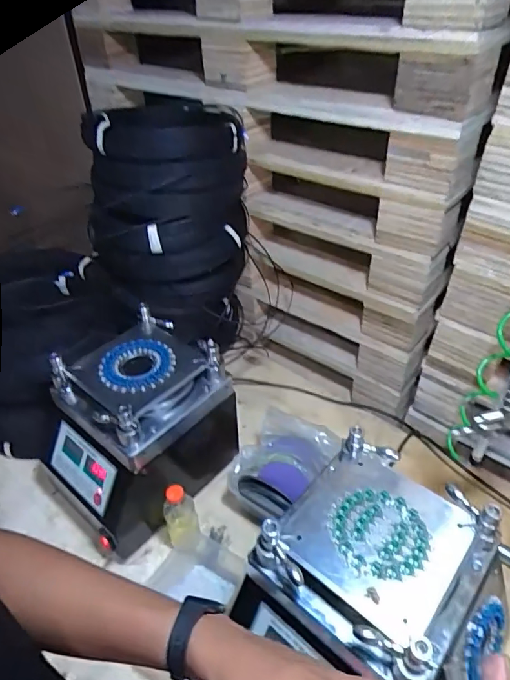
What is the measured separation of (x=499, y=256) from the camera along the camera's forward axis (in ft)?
2.62

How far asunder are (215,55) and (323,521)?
0.91 meters

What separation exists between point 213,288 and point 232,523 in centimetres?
48.3

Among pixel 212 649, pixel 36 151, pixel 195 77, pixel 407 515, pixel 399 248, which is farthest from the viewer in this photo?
pixel 36 151

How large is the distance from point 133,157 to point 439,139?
20.26 inches

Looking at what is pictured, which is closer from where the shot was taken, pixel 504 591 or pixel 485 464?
pixel 504 591

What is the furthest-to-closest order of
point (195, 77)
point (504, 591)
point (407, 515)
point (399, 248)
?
point (195, 77) → point (399, 248) → point (504, 591) → point (407, 515)

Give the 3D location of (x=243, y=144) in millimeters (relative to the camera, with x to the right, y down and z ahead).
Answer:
(-25, -408, 980)

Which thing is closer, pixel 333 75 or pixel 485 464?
pixel 333 75

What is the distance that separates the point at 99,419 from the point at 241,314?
0.69m

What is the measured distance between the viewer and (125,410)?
0.65 metres

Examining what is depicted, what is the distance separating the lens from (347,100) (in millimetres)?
877

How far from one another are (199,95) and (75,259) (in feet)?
1.49

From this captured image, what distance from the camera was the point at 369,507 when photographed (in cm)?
55.6

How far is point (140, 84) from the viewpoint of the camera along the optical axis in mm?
1147

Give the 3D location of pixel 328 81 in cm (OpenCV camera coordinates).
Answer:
(14.9, -52.0, 94.6)

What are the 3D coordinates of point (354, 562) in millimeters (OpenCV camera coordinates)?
(106, 239, 505)

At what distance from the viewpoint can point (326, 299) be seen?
1.17 meters

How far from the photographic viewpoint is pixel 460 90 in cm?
75.0

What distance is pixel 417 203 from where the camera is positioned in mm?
851

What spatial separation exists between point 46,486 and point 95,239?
19.74 inches

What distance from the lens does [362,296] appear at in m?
1.06

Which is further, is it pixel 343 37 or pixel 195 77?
pixel 195 77
